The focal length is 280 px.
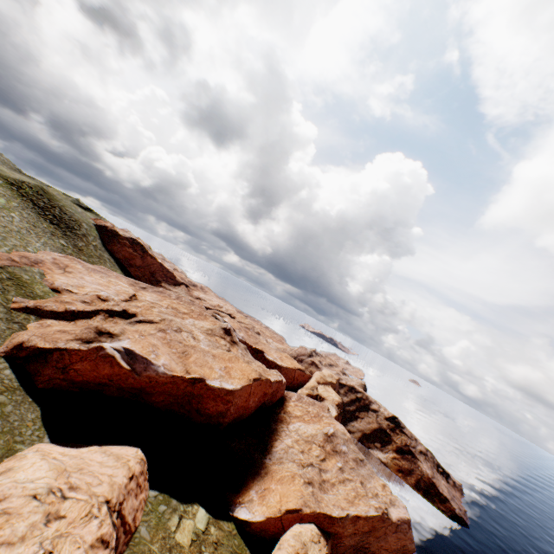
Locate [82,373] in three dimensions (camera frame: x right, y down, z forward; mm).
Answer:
(-18076, 8978, 25766)

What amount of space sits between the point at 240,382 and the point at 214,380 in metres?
3.97

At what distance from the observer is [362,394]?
7462 centimetres

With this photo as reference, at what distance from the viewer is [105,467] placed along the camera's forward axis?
2056cm

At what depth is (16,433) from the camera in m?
20.2

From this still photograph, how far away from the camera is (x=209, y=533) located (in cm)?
2486

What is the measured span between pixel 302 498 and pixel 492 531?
6015cm

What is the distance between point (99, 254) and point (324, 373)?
196 feet

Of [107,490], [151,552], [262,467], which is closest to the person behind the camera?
[107,490]

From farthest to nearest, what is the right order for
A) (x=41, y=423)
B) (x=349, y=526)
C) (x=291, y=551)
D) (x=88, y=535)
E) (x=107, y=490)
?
1. (x=349, y=526)
2. (x=291, y=551)
3. (x=41, y=423)
4. (x=107, y=490)
5. (x=88, y=535)

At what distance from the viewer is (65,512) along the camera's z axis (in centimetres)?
1580

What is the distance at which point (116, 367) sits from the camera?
26656 mm

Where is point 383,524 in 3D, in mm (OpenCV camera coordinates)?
(12178, 28383, 31812)

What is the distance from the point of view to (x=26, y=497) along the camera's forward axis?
15.2 metres

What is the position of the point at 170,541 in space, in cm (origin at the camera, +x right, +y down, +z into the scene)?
(-839, 2093, 2192)

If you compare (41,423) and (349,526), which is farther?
(349,526)

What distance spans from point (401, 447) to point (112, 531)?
65985 mm

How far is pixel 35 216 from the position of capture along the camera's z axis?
48969 mm

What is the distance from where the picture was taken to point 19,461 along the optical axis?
707 inches

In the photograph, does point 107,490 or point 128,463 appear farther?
point 128,463

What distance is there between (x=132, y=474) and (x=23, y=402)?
1065cm

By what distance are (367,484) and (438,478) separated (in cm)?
3694

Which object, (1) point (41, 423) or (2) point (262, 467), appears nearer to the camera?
(1) point (41, 423)
